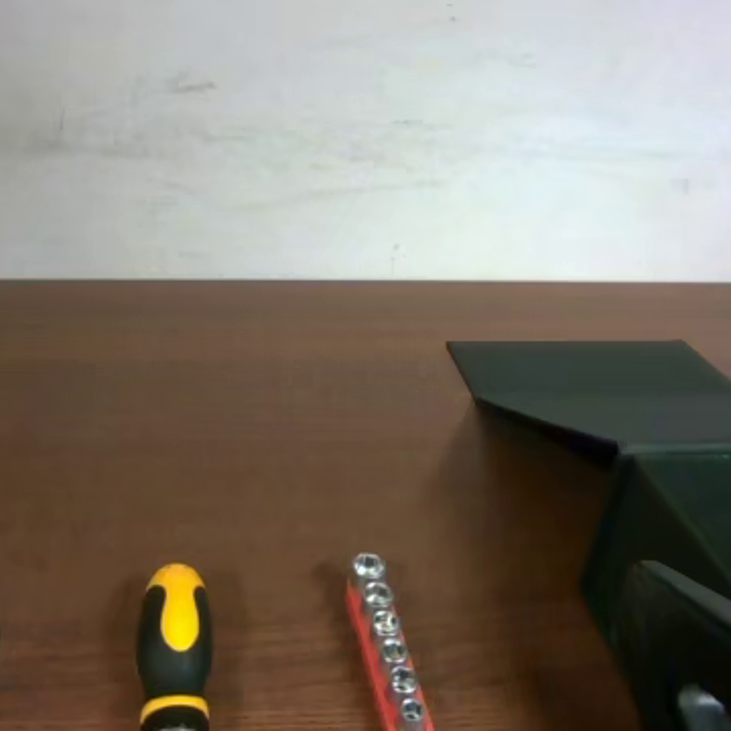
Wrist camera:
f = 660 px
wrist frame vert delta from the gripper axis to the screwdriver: Down: 13.0 centimetres
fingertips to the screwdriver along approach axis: 10.9 centimetres
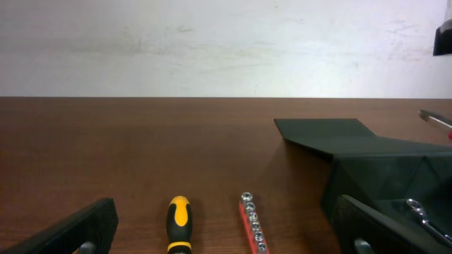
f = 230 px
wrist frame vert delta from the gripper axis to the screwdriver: Down: 13.0 centimetres
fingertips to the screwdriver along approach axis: 10.8 centimetres
